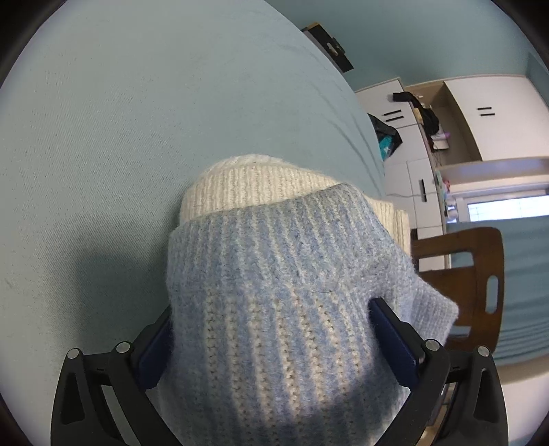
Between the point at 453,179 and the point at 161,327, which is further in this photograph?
the point at 453,179

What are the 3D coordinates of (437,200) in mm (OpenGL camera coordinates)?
(952, 204, -960)

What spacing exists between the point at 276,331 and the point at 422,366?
0.202 feet

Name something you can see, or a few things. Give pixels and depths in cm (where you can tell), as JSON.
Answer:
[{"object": "thick knit garment", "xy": [281, 309], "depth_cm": 8.0}, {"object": "white cupboards", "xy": [491, 117]}, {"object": "wooden chair", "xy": [480, 285]}]

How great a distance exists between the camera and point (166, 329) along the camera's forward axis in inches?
3.24

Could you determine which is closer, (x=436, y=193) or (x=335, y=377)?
(x=335, y=377)

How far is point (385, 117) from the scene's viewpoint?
1173mm

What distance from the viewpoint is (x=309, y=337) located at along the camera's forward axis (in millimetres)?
76

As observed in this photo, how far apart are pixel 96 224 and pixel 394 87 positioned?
71.16 inches

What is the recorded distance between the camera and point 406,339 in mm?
68

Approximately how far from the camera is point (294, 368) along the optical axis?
7.0cm

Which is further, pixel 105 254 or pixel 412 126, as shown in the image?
pixel 412 126

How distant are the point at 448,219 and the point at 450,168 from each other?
36.6 centimetres

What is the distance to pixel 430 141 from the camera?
111.5 centimetres

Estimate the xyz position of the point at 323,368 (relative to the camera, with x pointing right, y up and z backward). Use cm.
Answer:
(1.9, -5.4, -7.1)

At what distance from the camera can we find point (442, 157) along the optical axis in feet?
3.919

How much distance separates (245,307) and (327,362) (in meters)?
0.041

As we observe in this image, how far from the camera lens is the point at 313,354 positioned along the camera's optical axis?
0.073 m
